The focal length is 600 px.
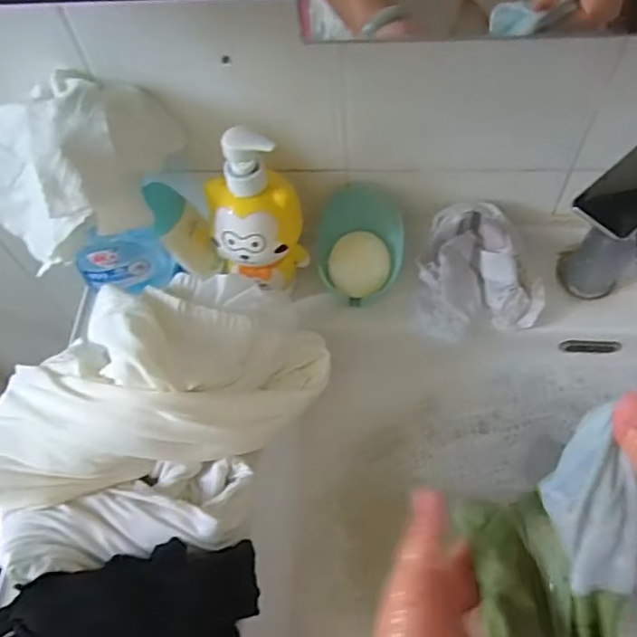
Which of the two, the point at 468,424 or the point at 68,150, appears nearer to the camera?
the point at 68,150

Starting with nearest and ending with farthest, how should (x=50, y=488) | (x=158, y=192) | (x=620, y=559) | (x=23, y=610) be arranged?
(x=620, y=559)
(x=23, y=610)
(x=50, y=488)
(x=158, y=192)

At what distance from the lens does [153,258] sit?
1.885 ft

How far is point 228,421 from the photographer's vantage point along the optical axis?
457 millimetres

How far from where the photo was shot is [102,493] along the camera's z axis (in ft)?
1.479

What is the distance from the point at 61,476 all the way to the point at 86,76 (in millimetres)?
310

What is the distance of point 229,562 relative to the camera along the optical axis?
0.436 meters

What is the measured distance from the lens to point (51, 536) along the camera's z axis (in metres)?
0.422

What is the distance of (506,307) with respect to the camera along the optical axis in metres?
0.555

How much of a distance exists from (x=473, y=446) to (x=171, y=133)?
394 mm

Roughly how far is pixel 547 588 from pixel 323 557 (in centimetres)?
21.8

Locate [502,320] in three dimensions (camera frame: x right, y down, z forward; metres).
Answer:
(0.172, 0.002, 0.557)

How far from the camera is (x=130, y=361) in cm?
41.6

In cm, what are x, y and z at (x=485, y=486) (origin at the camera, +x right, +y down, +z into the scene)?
(15.5, 15.6, 55.5)

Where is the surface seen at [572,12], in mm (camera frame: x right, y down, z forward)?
(190, -229, 447)

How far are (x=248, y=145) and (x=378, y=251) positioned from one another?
0.583 ft

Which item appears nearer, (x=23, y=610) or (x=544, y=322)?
(x=23, y=610)

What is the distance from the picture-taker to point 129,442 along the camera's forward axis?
0.437 metres

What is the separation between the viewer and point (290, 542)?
523 mm

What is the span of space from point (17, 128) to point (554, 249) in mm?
493

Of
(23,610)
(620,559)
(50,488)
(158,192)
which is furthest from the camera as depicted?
(158,192)

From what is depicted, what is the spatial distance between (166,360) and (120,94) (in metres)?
0.222

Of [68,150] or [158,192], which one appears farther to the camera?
[158,192]
